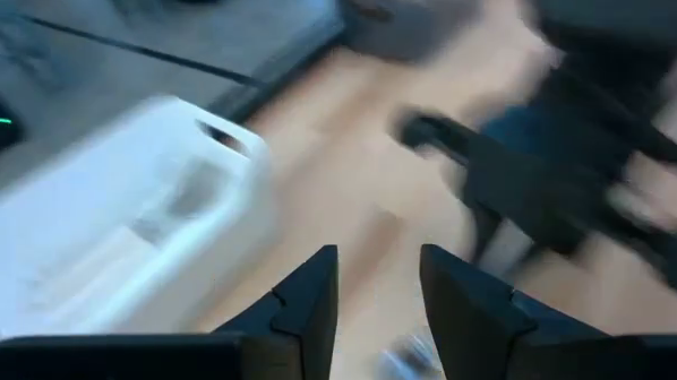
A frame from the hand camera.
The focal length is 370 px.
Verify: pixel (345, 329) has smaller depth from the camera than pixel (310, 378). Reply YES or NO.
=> NO.
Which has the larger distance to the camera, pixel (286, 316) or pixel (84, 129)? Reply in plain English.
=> Probably pixel (84, 129).
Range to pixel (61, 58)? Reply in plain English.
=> Maybe 272.5cm.
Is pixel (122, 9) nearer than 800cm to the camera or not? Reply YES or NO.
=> YES.
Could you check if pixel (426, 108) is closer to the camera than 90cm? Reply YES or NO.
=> YES.
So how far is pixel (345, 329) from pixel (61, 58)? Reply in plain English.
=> My estimate is 338.2cm.
